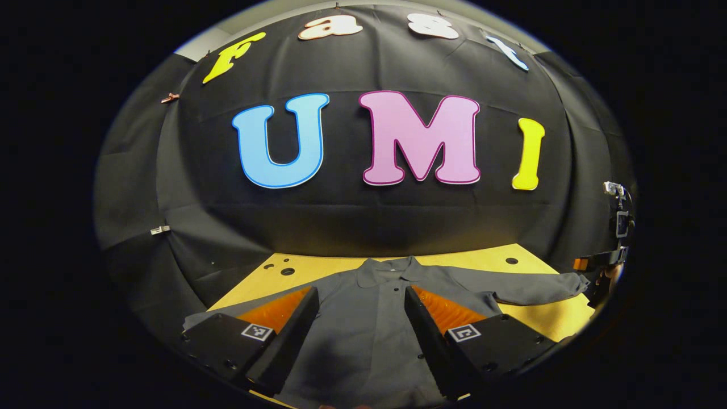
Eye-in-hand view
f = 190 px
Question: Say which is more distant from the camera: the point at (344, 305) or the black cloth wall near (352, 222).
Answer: The black cloth wall near (352, 222).

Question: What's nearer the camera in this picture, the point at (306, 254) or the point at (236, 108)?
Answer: The point at (236, 108).

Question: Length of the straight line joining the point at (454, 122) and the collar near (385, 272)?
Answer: 21.4 inches.

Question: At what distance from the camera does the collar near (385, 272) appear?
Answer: 21.5 inches.

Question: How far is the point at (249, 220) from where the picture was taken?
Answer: 23.9 inches.

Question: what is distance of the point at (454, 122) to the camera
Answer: 15.3 inches.

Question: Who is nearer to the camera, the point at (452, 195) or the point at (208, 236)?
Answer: The point at (452, 195).

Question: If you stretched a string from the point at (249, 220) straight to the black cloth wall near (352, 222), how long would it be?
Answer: 16.0 inches.

